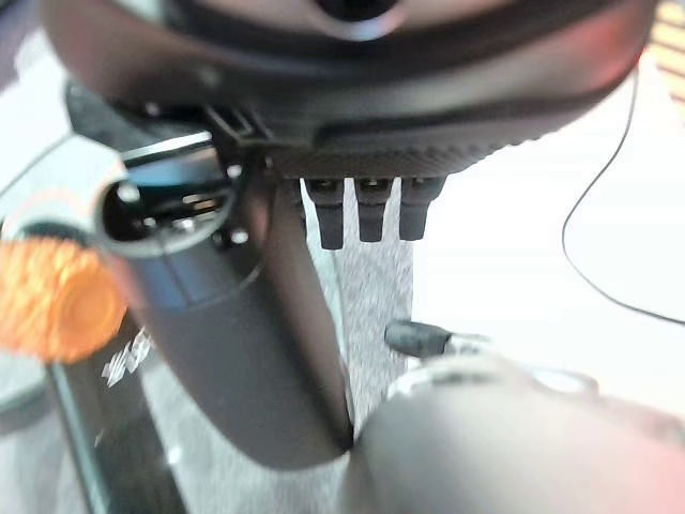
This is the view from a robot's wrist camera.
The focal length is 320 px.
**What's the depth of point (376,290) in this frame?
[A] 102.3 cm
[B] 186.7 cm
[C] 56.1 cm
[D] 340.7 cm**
C

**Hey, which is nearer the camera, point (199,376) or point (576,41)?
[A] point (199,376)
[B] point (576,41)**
B

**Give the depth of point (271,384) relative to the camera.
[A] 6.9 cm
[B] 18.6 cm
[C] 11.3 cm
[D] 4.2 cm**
A

